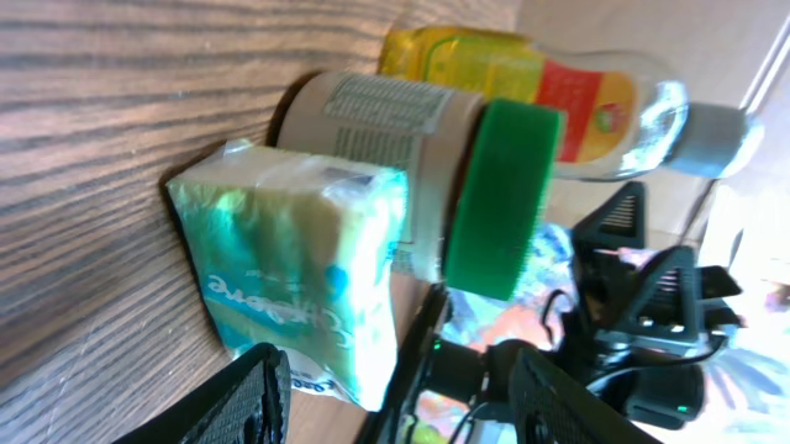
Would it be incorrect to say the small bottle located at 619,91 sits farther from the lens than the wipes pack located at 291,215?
No.
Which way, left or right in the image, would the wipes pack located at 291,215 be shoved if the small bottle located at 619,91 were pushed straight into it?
Left.
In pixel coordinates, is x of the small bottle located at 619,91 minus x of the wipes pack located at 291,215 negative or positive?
Positive.
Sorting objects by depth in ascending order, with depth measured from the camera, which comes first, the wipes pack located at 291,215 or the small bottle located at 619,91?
The wipes pack.
